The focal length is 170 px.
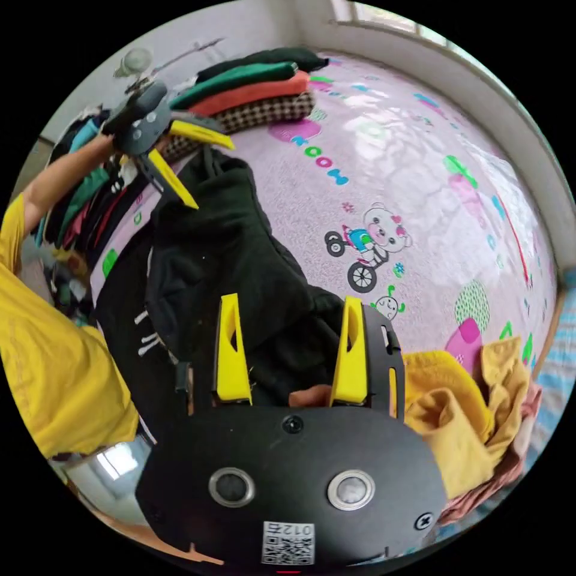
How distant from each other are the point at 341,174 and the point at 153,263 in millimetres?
452

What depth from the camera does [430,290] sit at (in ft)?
0.878

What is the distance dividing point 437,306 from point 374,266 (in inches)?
6.61

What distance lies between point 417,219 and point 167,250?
54.2 centimetres

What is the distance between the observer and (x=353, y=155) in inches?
12.29

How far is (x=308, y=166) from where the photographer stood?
0.323 m

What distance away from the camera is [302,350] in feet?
0.763

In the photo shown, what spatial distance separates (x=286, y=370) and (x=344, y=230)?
0.274 metres

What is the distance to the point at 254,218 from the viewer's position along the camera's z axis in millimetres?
264

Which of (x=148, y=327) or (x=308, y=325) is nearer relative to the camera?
(x=308, y=325)

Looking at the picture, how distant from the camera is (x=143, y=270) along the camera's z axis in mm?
354

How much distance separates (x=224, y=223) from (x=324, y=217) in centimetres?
19.2

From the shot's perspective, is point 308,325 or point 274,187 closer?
point 308,325

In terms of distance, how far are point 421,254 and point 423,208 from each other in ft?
0.390

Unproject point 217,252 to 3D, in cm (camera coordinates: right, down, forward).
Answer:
(-12.5, -7.1, 27.7)

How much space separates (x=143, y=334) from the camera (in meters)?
0.339

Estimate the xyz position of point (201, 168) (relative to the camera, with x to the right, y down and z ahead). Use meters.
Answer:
(-0.209, -0.301, 0.305)

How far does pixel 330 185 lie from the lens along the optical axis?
31.3 cm

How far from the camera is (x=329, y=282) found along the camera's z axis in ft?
0.959

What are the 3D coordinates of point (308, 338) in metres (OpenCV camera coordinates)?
(0.030, 0.065, 0.232)
